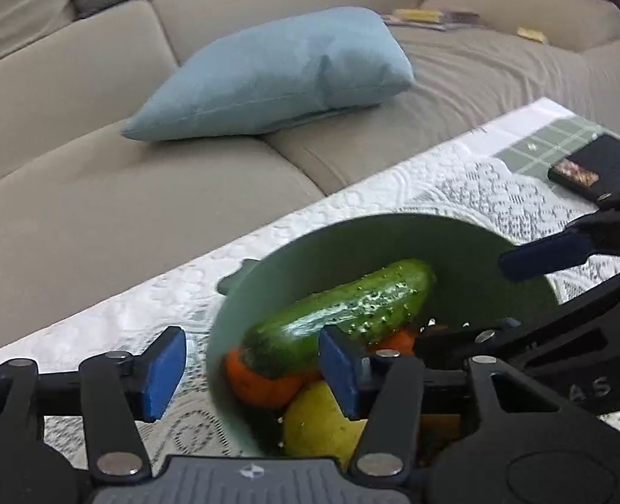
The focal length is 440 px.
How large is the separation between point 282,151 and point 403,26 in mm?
608

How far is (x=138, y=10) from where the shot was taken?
0.957m

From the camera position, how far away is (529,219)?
396 millimetres

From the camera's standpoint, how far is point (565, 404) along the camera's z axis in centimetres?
7.5

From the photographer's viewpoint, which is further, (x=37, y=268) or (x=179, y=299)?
(x=37, y=268)

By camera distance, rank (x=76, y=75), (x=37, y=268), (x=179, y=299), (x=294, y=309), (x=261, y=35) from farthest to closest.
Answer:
(x=76, y=75) > (x=261, y=35) > (x=37, y=268) > (x=179, y=299) > (x=294, y=309)

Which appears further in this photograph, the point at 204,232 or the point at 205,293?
the point at 204,232

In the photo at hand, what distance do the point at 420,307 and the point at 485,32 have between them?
89.2 cm

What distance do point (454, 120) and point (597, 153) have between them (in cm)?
23.7

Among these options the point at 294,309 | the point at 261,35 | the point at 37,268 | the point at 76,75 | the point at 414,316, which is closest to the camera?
the point at 294,309

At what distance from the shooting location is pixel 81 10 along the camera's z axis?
929 millimetres

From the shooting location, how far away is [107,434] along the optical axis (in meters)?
0.067

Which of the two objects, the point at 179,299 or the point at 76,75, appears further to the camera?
the point at 76,75

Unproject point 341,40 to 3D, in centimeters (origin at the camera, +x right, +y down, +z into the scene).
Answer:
(5.5, -31.7, 61.5)

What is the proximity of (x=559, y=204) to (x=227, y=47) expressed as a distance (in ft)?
1.907

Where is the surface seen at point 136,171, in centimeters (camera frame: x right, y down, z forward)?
(-26.3, -12.3, 63.2)

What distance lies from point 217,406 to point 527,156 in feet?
1.493

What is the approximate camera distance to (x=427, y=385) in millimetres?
96

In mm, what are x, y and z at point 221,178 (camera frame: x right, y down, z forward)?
(-118, -99, 582)

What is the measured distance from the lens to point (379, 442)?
0.232 feet

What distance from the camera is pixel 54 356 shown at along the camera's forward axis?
0.364 metres

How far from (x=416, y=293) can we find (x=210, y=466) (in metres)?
0.220

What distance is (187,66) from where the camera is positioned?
69.6cm
